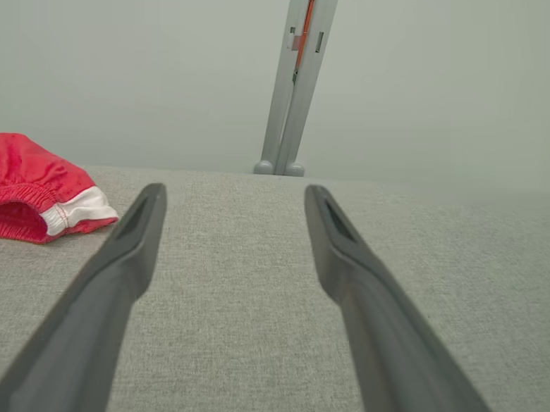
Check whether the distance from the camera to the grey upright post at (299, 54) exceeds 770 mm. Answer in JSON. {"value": false}
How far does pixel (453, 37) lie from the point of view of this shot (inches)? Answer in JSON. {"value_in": 25.3}
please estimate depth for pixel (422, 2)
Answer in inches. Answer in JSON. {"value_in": 23.4}
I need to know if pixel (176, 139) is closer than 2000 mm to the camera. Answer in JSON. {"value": true}
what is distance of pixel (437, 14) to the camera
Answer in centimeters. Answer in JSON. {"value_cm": 61.3}
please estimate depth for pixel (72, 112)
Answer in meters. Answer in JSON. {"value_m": 0.572}
